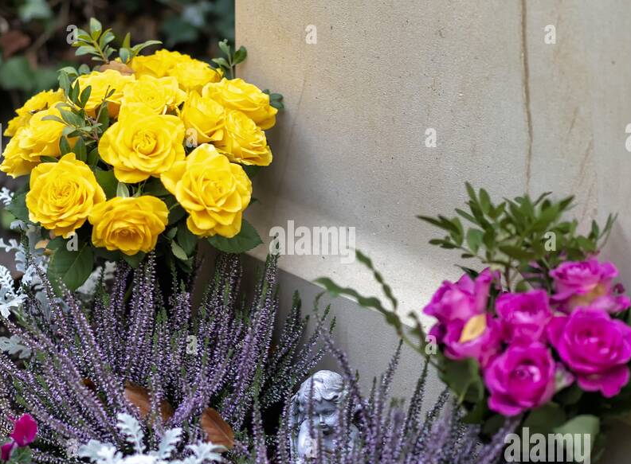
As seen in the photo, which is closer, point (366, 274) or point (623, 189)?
point (623, 189)

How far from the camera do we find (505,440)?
2.08m

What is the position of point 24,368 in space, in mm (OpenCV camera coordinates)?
(-812, 380, 3127)

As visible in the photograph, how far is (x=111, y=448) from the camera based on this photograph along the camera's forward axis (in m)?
2.22

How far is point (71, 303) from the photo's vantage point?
2.67 meters

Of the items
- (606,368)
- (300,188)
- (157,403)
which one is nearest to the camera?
(606,368)

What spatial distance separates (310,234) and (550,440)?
0.96 metres

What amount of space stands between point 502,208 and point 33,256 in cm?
133

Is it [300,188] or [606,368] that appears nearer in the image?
[606,368]

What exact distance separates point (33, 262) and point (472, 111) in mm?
1160

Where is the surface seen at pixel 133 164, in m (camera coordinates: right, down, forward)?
(-0.42, -0.16, 2.60)

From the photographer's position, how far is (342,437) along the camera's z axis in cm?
233

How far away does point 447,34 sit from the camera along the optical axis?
2531 mm

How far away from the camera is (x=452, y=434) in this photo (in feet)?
7.34

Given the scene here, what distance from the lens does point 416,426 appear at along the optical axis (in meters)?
2.34

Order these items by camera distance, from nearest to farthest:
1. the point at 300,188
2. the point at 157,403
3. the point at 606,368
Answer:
the point at 606,368 → the point at 157,403 → the point at 300,188

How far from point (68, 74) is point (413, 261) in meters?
0.98

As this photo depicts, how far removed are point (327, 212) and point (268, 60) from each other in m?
0.44

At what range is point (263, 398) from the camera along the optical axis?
2764mm

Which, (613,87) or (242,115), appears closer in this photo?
(613,87)

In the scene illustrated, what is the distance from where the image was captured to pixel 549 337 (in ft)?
6.84

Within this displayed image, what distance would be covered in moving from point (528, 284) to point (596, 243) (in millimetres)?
170

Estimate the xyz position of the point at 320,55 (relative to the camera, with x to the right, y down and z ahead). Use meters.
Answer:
(0.01, -0.44, 2.84)
